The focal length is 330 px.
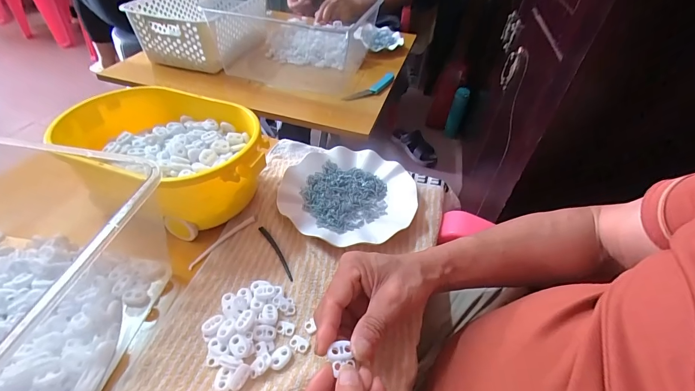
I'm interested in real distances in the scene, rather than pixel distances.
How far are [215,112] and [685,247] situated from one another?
494 mm

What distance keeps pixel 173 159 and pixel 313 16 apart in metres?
0.939

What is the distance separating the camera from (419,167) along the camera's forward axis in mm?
1387

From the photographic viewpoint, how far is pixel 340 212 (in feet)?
1.439

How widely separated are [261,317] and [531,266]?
0.290 m

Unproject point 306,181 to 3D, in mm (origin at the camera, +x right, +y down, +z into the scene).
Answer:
(-59, -21, 476)

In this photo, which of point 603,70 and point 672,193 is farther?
point 603,70

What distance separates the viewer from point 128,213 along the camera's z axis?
0.245 meters

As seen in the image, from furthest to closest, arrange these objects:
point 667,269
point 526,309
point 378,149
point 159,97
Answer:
point 378,149
point 159,97
point 526,309
point 667,269

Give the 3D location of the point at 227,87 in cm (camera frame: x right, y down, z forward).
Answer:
(-25.0, -22.6, 69.2)

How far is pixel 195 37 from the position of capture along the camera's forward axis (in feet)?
2.164

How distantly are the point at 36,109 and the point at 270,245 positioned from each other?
1.832m

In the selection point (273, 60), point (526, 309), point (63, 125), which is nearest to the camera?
point (526, 309)

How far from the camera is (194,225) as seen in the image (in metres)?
0.385

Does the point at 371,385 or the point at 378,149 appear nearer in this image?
the point at 371,385

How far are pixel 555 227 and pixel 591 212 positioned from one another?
4.8 cm

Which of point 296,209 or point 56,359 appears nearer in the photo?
point 56,359

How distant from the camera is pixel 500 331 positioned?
0.940 feet

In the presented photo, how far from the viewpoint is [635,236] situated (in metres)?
0.323

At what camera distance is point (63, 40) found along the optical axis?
78.98 inches

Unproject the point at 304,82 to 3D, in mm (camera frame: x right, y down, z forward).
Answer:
(-99, -263, 771)

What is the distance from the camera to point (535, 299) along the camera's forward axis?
0.317 meters

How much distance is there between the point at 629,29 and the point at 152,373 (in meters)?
0.602
